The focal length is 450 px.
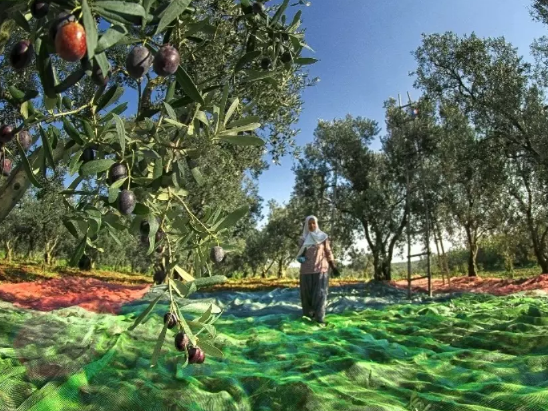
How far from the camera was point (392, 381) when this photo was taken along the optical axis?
3.66 m

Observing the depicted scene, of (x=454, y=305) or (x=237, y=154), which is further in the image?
(x=237, y=154)

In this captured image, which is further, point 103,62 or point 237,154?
point 237,154

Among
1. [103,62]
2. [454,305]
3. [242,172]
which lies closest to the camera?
[103,62]

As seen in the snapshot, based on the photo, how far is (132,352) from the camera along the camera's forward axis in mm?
4376

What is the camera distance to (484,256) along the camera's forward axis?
49897 millimetres

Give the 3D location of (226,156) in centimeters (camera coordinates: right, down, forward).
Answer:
(-22, -23, 212)

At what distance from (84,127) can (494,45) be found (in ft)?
52.2

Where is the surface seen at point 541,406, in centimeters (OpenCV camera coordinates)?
(159, 119, 269)

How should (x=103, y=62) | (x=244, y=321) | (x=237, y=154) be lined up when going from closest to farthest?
(x=103, y=62) → (x=244, y=321) → (x=237, y=154)

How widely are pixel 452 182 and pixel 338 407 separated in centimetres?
1902

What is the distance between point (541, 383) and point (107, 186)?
3.34 m

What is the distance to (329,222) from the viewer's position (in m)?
21.5

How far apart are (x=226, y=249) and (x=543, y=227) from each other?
24590 millimetres

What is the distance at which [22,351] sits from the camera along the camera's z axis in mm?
3806

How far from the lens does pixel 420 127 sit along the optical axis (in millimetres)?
18293

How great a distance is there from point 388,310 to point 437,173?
12.9 m

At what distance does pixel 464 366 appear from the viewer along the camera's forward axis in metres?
4.16

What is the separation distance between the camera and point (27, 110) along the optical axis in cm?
189

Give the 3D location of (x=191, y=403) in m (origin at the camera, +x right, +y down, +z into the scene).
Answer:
(-0.52, 1.24, 2.89)

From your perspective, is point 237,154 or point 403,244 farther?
point 403,244

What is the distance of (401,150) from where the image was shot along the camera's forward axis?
1882 centimetres

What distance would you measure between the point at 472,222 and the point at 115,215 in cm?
2274
